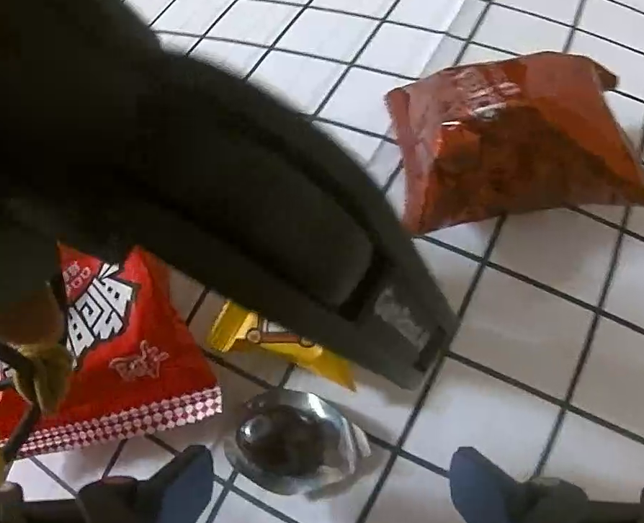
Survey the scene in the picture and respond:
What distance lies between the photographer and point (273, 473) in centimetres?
17.1

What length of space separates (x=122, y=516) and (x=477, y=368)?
0.439ft

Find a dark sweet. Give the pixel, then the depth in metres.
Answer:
(289, 442), 0.173 metres

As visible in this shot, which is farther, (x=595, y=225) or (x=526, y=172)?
(x=595, y=225)

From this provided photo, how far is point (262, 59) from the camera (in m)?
0.265

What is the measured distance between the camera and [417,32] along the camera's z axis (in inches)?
10.04

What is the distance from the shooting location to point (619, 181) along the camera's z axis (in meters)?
0.155

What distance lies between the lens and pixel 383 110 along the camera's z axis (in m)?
0.235

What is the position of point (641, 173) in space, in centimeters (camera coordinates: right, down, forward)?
(10.5, -3.2, 15.4)

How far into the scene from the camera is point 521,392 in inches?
6.71

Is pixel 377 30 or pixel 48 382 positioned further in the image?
pixel 377 30

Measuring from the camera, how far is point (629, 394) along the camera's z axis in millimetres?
162

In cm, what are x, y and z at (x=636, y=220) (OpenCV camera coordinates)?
(12.6, -2.0, 19.0)

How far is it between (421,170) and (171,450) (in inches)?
5.29

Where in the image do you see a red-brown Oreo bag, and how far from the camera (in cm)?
(516, 150), 16.6 cm

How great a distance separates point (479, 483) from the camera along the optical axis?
103mm

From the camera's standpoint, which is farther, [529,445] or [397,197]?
[397,197]

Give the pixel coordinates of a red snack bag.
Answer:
[127, 337]

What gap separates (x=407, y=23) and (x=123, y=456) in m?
0.243

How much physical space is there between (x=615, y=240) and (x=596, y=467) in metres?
0.088
